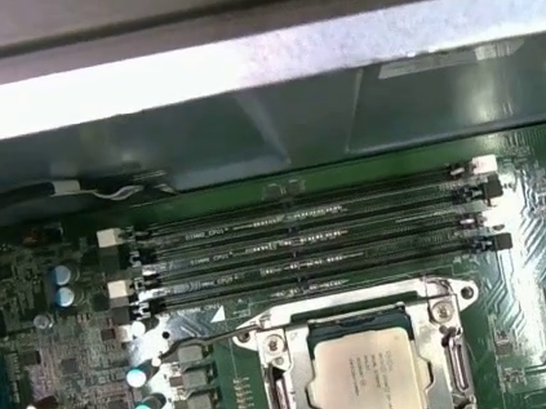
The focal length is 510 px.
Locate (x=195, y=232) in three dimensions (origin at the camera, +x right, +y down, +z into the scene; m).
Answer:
(-0.031, 0.012, 0.215)

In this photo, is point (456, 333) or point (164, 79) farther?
point (456, 333)

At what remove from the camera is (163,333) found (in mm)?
215

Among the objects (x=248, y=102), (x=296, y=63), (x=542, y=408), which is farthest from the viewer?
(x=542, y=408)

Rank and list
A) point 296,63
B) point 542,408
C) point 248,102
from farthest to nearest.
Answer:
point 542,408, point 248,102, point 296,63

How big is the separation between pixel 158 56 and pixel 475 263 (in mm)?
173

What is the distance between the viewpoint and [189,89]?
0.067 m

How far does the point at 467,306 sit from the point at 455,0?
0.165 meters

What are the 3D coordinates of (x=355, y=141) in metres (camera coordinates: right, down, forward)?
(0.030, -0.023, 0.182)

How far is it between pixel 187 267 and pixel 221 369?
45 millimetres

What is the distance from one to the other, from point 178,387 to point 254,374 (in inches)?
1.26

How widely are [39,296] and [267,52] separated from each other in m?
0.194

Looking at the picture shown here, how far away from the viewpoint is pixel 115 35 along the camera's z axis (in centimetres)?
6.8

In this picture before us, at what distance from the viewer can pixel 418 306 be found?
19.8 centimetres

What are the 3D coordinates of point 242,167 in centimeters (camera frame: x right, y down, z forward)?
(-1.1, -1.4, 19.5)

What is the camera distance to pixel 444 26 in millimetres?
63

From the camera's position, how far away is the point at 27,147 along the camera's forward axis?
132mm

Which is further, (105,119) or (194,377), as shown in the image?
(194,377)

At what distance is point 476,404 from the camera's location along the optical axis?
7.66 inches

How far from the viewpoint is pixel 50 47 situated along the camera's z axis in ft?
0.223

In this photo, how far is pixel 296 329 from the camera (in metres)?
0.202

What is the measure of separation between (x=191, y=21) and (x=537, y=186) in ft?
0.594

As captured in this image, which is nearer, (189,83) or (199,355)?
(189,83)
